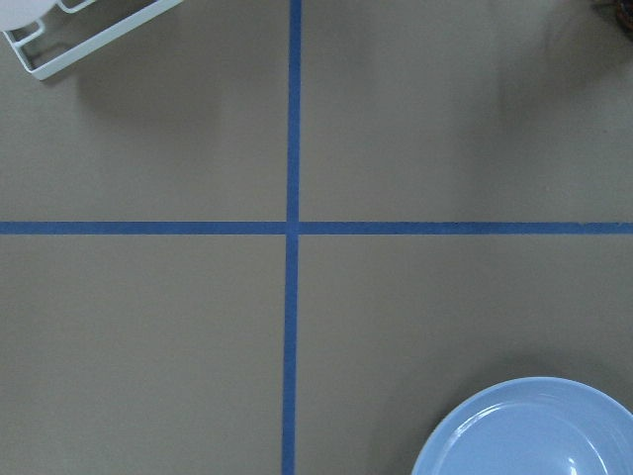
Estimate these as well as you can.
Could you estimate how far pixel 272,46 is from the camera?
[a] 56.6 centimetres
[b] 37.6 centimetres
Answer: b
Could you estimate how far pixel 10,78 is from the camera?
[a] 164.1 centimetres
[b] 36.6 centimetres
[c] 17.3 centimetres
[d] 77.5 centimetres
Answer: b
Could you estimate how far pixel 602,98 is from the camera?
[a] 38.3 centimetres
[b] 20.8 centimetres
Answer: a
